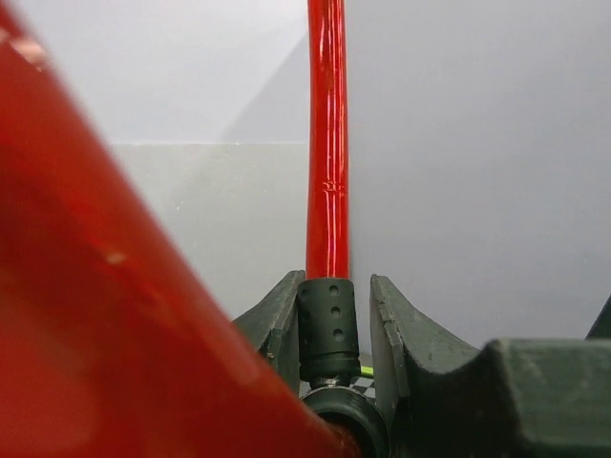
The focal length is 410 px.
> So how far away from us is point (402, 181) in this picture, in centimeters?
The camera is 97.6 cm from point (402, 181).
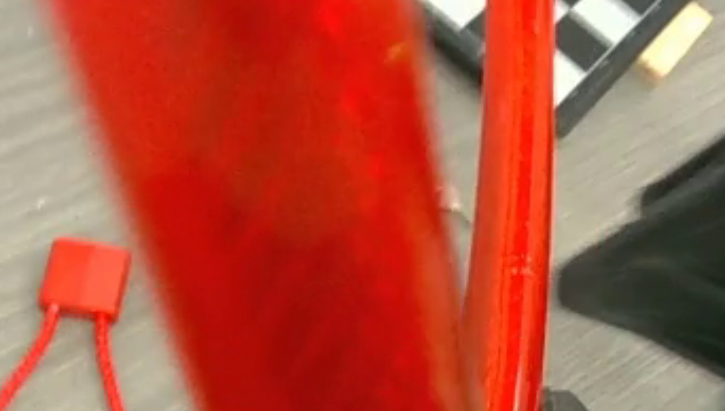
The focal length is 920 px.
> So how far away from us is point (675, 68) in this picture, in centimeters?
The camera is 59.3 cm from point (675, 68).
